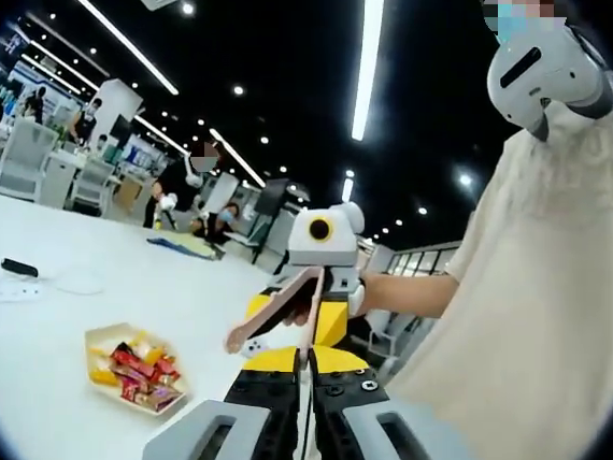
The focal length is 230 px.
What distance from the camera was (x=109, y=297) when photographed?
38.8 centimetres

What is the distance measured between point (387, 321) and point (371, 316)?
0.295 metres

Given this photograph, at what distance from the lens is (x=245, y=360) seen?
1.667ft

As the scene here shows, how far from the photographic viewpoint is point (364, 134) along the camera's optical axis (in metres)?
2.576

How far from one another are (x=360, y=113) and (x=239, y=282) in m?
2.079

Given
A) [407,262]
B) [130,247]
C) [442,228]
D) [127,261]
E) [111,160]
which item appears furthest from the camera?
[407,262]

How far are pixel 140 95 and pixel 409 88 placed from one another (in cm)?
545.3

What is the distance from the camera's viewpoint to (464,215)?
135.42 inches

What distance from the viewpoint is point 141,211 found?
11.568 feet

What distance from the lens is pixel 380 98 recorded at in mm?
2277

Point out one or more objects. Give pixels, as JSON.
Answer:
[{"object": "white table", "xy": [47, 331]}, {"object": "container", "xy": [102, 336]}]

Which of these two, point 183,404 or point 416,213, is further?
point 416,213

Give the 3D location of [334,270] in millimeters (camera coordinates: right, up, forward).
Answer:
(31, -43, 243)

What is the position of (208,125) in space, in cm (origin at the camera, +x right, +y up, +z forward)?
(-221.3, 241.2, 446.5)

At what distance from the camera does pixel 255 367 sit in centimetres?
8.3

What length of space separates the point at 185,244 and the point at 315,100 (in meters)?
2.662

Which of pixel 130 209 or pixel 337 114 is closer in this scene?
pixel 337 114

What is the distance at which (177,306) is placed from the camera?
0.576 metres
